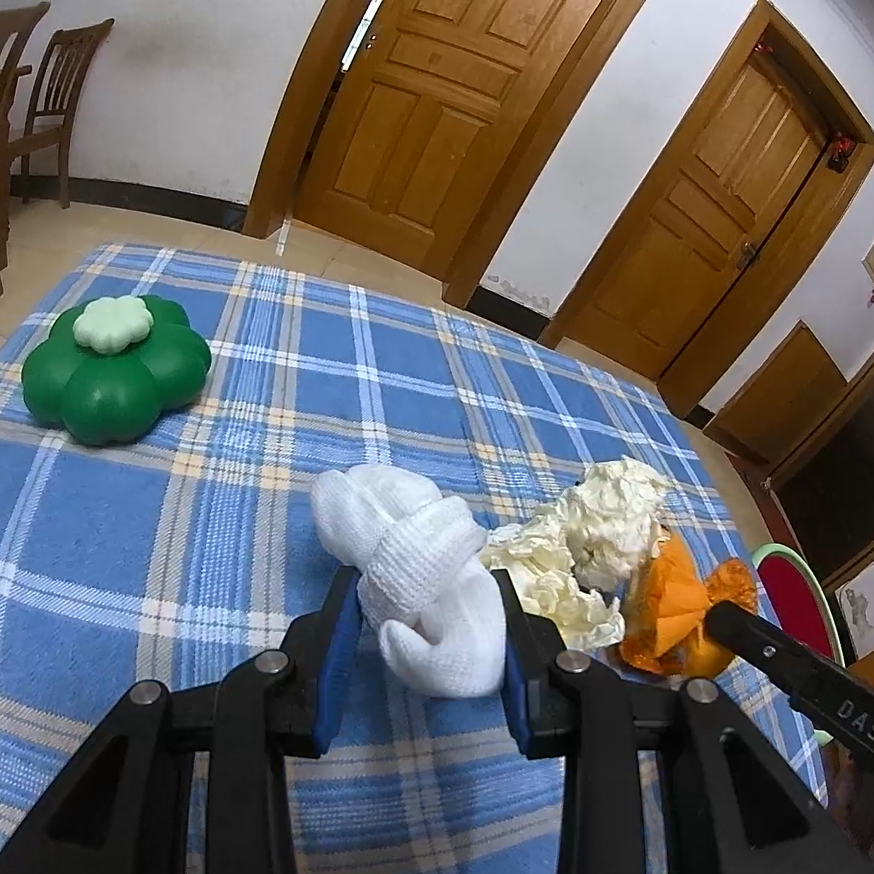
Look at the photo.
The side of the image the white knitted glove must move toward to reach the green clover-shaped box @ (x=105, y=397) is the left.
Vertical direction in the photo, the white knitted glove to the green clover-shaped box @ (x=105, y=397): up.
